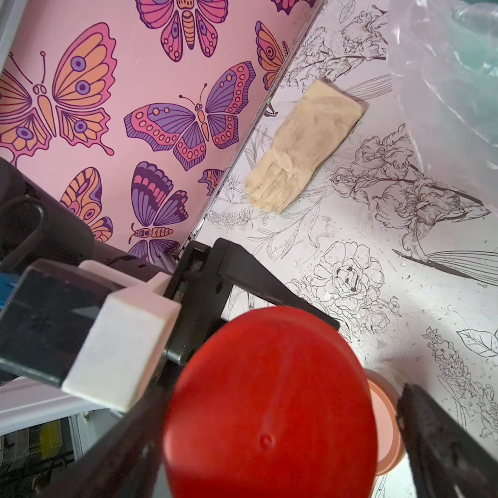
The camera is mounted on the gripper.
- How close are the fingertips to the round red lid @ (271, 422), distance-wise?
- 15 millimeters
